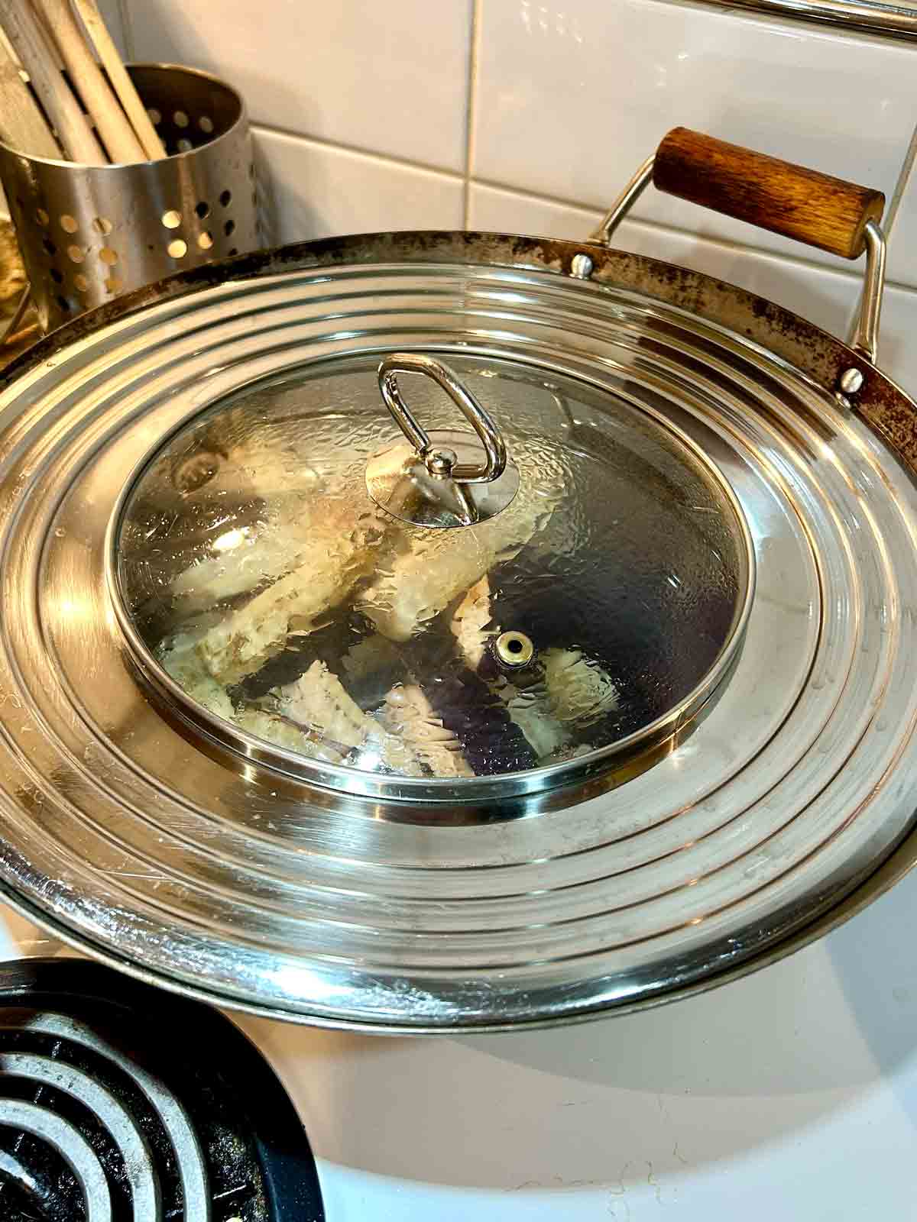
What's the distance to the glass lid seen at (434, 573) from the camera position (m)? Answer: 0.498
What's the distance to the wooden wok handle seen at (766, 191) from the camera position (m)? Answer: 0.556
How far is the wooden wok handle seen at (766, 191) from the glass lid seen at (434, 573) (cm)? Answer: 19.4
